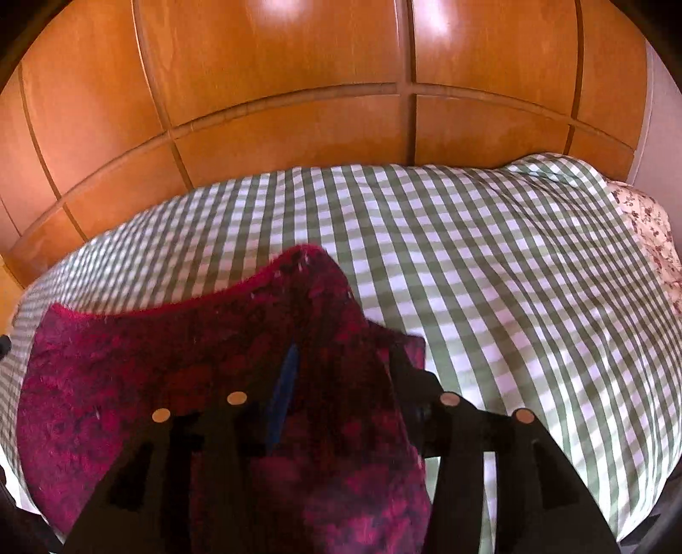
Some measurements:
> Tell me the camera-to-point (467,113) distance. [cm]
About 34.8 centimetres.
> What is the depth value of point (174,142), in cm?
Approximately 33.4 centimetres.
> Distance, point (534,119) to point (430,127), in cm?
I get 24.7 centimetres.
